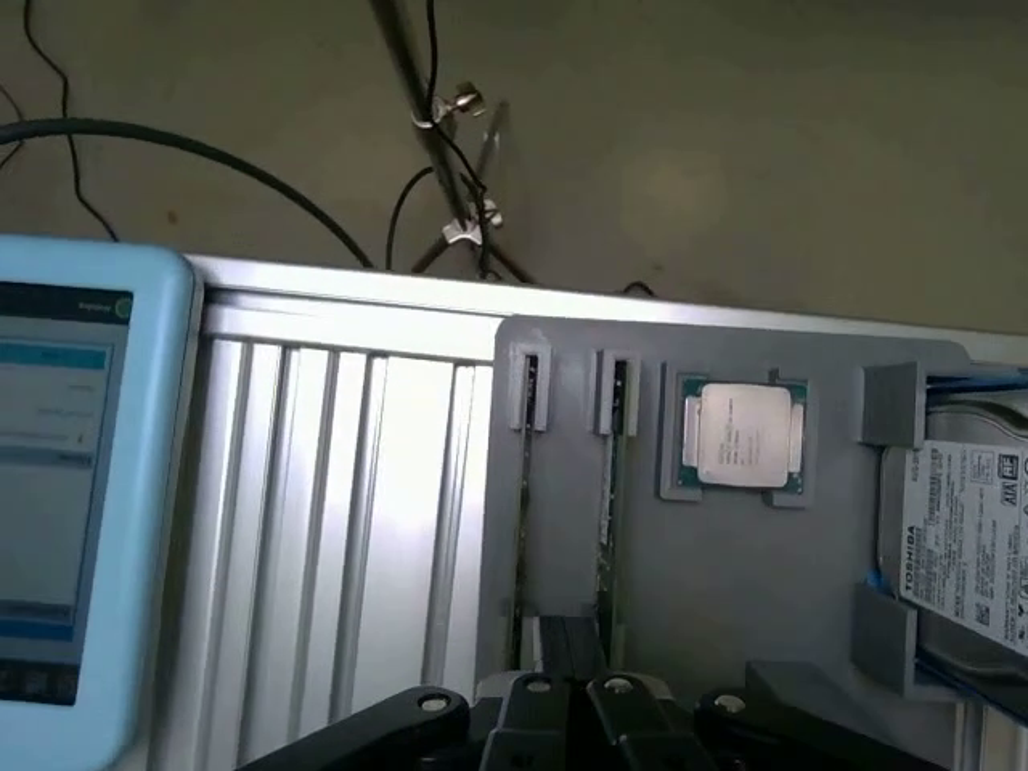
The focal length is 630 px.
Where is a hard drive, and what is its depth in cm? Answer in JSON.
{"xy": [969, 593], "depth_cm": 21.0}
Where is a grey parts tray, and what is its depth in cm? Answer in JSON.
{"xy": [733, 577], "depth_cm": 27.1}
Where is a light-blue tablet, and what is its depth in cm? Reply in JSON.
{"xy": [98, 317], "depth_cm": 25.1}
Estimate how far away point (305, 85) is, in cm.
113.6
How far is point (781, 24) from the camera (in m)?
1.152
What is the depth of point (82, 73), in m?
1.142
